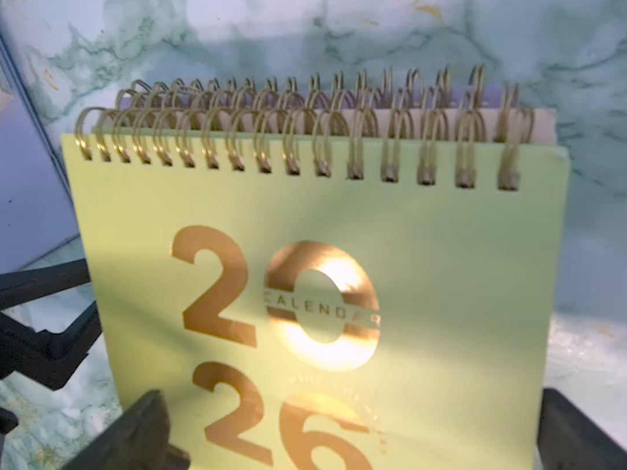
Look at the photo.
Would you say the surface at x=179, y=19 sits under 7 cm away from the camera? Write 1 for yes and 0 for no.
0
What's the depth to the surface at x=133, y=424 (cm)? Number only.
10
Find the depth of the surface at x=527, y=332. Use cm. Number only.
8
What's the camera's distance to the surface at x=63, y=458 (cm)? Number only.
31
